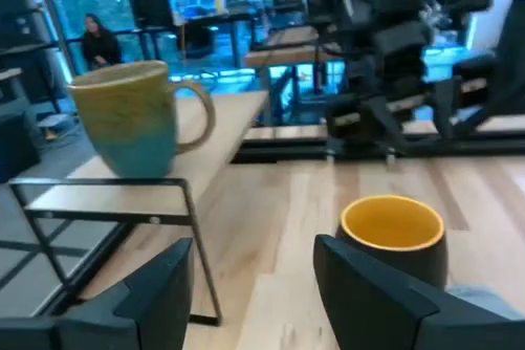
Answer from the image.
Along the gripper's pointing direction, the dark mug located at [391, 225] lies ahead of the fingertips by 8.7 inches.
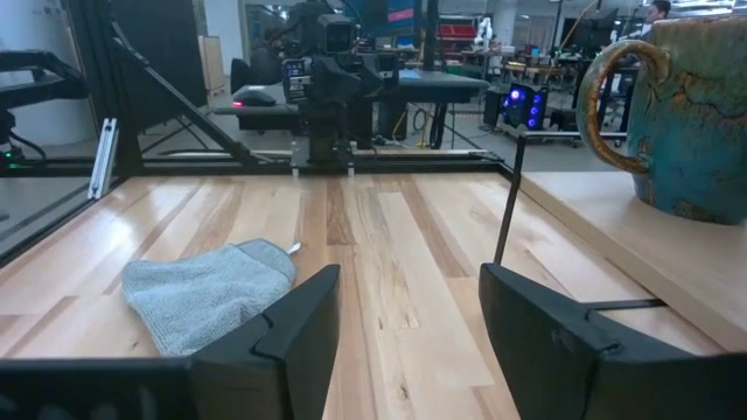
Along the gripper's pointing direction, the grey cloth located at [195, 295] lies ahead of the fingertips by 8.2 inches.
